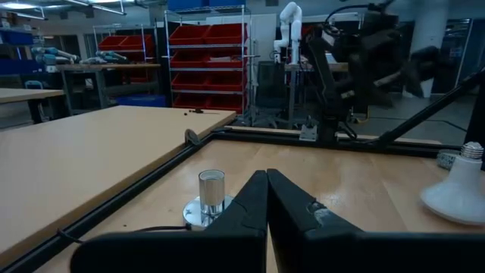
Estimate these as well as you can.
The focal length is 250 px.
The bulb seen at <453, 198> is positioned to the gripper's right.
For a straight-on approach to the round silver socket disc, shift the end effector 8.3 cm to the left and 19.2 cm down.
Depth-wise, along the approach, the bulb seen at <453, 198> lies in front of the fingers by 24.7 cm.
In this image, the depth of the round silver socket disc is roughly 38.1 cm.
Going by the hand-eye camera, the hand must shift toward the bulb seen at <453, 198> down.
